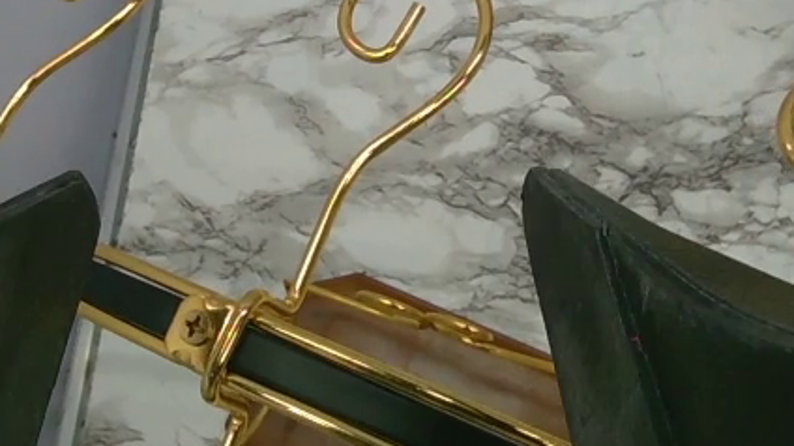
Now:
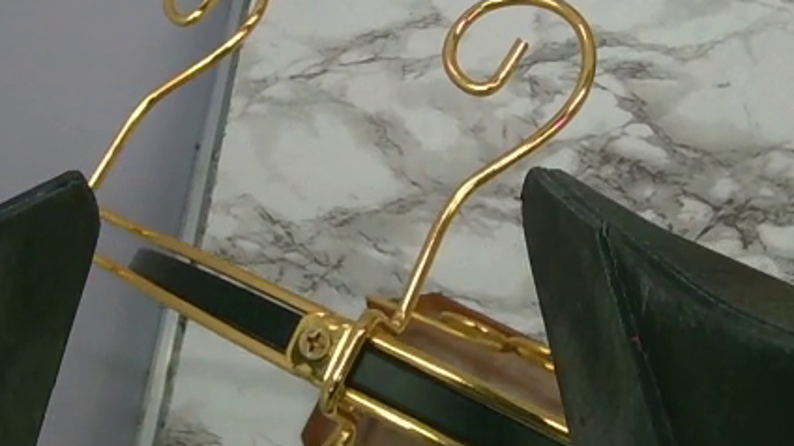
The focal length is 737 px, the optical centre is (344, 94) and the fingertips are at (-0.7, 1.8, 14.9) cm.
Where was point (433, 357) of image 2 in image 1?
[325, 338]
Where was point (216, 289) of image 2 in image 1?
[102, 278]
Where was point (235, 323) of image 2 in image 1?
[112, 311]
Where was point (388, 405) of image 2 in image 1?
[273, 390]
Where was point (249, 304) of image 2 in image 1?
[131, 290]
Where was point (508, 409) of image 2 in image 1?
[408, 389]
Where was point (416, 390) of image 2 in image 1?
[305, 372]
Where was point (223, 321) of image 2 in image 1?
[101, 310]
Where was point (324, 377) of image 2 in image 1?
[207, 363]
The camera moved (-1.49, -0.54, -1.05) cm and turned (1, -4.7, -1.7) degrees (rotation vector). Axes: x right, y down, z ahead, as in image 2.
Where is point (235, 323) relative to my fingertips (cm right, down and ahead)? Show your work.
Match in image 1: (112, 311)
Lens distortion: small
Without the rotation = (112, 311) rotated by (-1, 4.7, 1.7) degrees = (170, 314)
Disparity in x = 170 - 235 = -65 px
Pixels from centre = 170 - 344 = -174 px
Depth = (focal length · move right - pixels from centre · move ahead) / disparity = (737 · (-1.49) - (-174) · (-1.05)) / (-65) = (-1098.13 - 182.7) / (-65) = -1280.83 / (-65) = 19.7 cm
Right of the camera = (x - centre x) · depth / focal length = (235 - 344) · 19.7 / 737 = -2.9 cm
Down from the camera = (y - centre y) · depth / focal length = (323 - 94) · 19.7 / 737 = 6.1 cm
Offset = (right, down, depth) - fingertips = (-2.9, 6.1, 19.7) - (-0.7, 1.8, 14.9) = (-2.2, 4.3, 4.8) cm
Between the fingers? no
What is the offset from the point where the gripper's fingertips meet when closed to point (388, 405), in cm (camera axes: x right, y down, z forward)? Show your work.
Match in image 1: (273, 390)
Lens distortion: small
Without the rotation = (273, 390) rotated by (-1, 4.7, 1.7) degrees = (324, 402)
Disparity in x = 324 - 388 = -64 px
Pixels from centre = 324 - 344 = -20 px
Depth = (focal length · move right - pixels from centre · move ahead) / disparity = (737 · (-1.49) - (-20) · (-1.05)) / (-64) = (-1098.13 - 21) / (-64) = -1119.13 / (-64) = 17.5 cm
Right of the camera = (x - centre x) · depth / focal length = (388 - 344) · 17.5 / 737 = 1.0 cm
Down from the camera = (y - centre y) · depth / focal length = (405 - 94) · 17.5 / 737 = 7.4 cm
Offset = (right, down, depth) - fingertips = (1.0, 7.4, 17.5) - (-0.7, 1.8, 14.9) = (1.7, 5.6, 2.6) cm
Between the fingers? no
